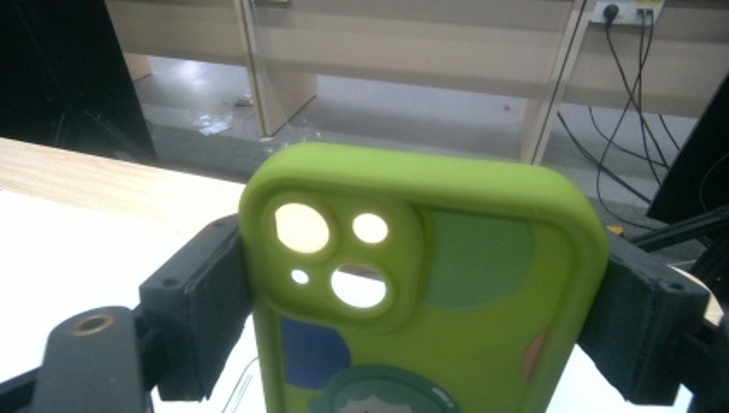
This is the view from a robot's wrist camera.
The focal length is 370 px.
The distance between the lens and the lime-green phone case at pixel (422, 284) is 8.3 cm.
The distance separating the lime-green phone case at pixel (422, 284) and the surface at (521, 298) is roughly 2.2 cm.
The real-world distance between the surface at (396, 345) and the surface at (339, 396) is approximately 2.5 cm.
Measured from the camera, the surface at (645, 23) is 109.3 cm away.
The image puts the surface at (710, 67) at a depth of 112.9 cm.
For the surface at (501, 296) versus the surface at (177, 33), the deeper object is the surface at (177, 33).
